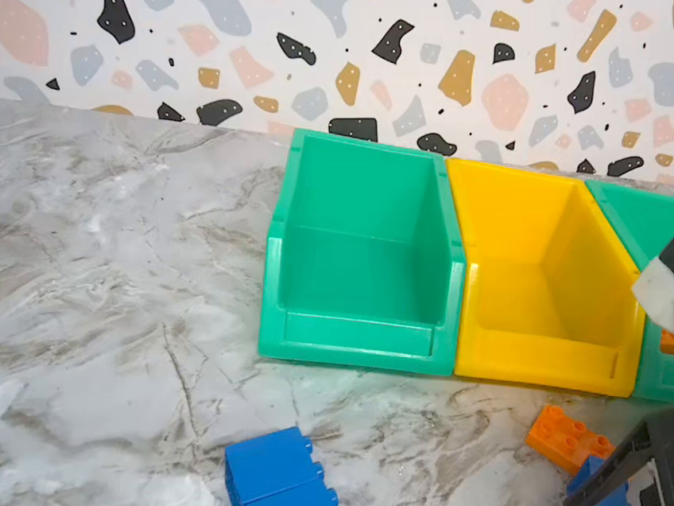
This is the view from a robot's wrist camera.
Checking pixel (130,192) against pixel (148,501), the one with less depth is pixel (148,501).
Of pixel (586,99) and pixel (53,492), the camera is farther from pixel (586,99).
The real-world distance between pixel (53,492) and pixel (586,99) is approximately 63.9 centimetres.
Seen from the camera, pixel (465,400) lies at a depth of 33.4 centimetres.
Comparing pixel (131,338) with pixel (510,223), the object at greater depth is pixel (510,223).
The distance from pixel (465,400) to pixel (130,192) is 31.0 centimetres.
